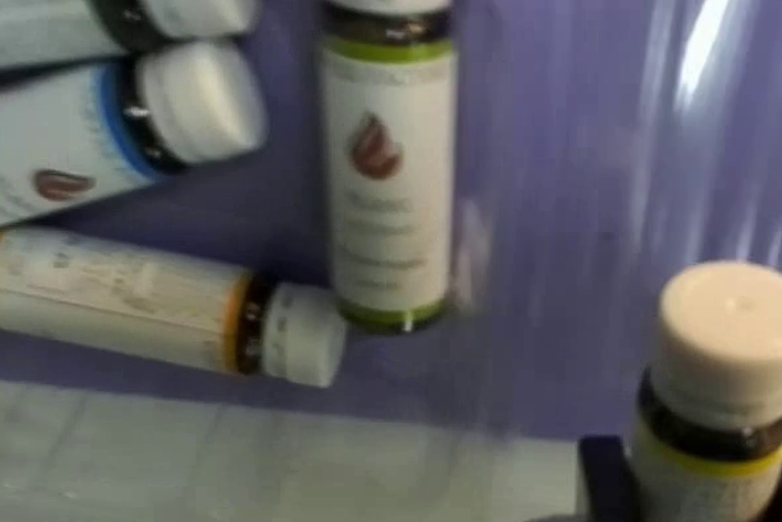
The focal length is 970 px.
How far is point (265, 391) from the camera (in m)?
0.238
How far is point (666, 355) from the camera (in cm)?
13.6
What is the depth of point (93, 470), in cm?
26.1
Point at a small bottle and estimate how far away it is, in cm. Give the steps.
Pixel: (64, 141)
Edges: (48, 76), (82, 203)
Span in the image = sqrt((82 - 48)^2 + (203 - 76)^2) = 131 px
Physical span: about 2.3 cm
Distance = focal length * physical span / span in the image = 970 * 2.3 / 131 = 17.0 cm
